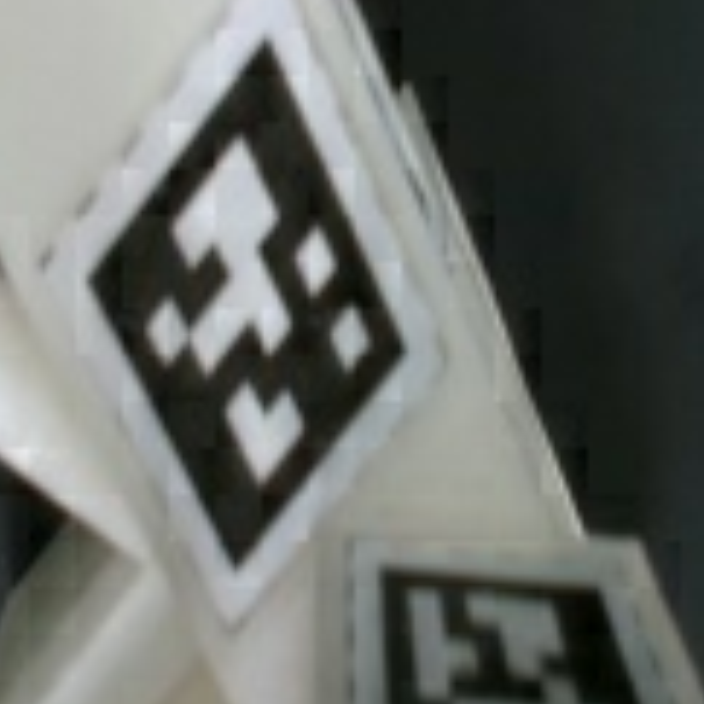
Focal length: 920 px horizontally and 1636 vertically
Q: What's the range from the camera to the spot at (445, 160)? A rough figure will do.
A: 18 centimetres
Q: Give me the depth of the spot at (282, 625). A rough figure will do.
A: 9 centimetres
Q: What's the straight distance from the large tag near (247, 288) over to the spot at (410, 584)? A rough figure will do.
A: 2 centimetres
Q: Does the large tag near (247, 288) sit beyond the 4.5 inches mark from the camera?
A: nope
